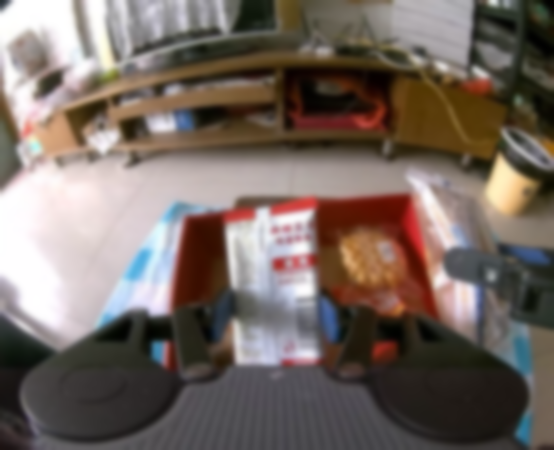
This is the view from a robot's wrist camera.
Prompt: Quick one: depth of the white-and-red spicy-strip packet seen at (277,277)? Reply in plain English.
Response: The camera is 5.7 in from the white-and-red spicy-strip packet seen at (277,277).

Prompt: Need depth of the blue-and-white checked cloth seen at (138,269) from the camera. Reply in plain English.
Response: It's 12.6 in away.

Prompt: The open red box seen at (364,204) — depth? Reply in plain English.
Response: Its depth is about 11.7 in.

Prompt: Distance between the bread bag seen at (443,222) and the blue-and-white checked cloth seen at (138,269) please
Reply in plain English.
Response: Approximately 13.7 in.

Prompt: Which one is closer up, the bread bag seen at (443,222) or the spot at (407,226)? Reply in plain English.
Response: I'd say the bread bag seen at (443,222).

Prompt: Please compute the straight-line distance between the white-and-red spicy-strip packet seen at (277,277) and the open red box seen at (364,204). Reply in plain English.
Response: Around 7.6 in, point to point.

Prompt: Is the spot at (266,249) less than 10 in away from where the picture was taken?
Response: yes

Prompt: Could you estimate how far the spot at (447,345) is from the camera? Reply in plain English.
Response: Roughly 2.4 in.

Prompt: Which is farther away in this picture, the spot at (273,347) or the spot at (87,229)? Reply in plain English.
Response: Probably the spot at (87,229).

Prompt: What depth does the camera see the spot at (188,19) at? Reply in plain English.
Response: 27.6 in.

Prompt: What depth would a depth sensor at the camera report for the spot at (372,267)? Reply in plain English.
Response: About 10.4 in.

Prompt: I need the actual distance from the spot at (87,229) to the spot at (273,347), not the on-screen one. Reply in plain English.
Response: That's roughly 38.6 in.

